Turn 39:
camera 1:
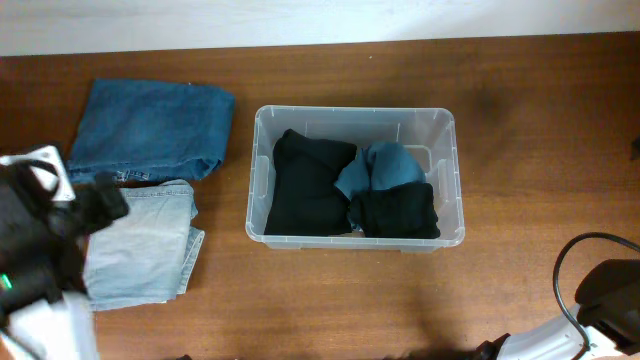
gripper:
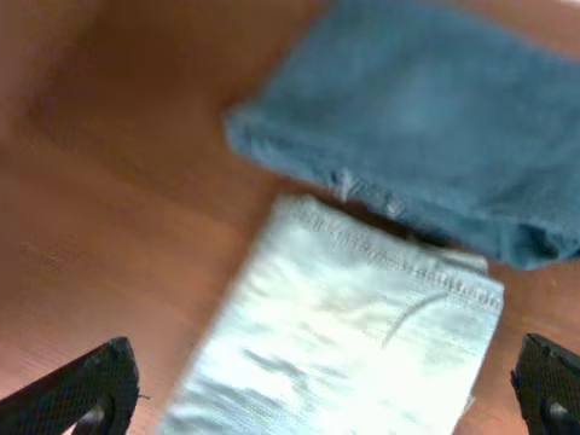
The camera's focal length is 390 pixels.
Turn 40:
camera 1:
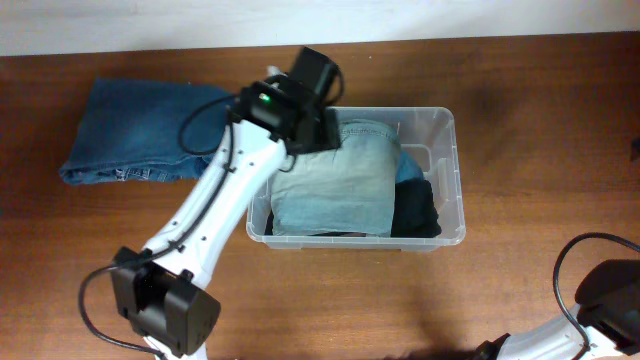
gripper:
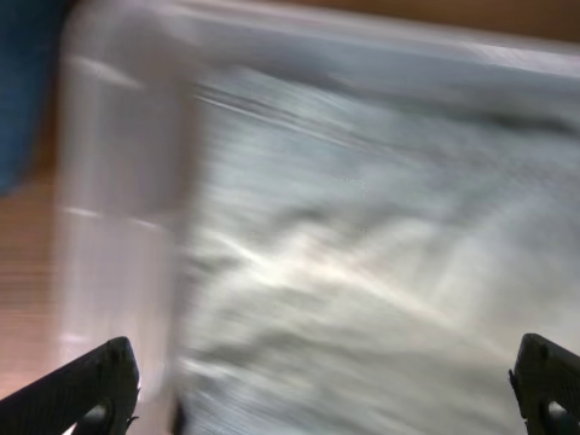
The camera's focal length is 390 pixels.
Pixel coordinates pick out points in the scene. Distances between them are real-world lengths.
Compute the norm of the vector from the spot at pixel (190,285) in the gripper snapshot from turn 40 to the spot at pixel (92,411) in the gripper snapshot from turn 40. around 0.193m
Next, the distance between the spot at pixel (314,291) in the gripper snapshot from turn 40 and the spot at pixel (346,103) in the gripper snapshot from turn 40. around 0.125m
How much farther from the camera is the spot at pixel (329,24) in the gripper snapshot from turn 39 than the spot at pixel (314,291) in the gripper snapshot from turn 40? 0.152m
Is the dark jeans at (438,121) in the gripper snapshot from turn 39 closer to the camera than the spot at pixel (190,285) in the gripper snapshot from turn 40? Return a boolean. false
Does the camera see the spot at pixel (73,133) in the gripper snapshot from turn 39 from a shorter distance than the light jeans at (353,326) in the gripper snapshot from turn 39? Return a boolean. false
